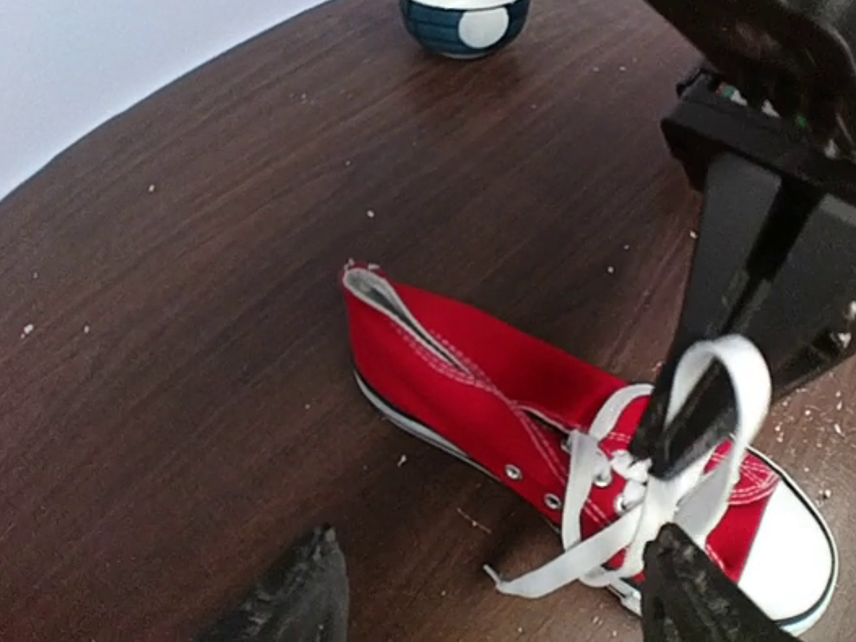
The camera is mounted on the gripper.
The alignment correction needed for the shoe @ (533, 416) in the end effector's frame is 15mm to the right and 47mm down.
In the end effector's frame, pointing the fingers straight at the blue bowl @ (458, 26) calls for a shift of 28mm to the left and 97mm up.
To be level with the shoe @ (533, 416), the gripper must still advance 100mm.
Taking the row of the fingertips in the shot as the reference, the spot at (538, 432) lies above it.
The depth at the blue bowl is 396mm.
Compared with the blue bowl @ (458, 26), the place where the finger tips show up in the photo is lower.
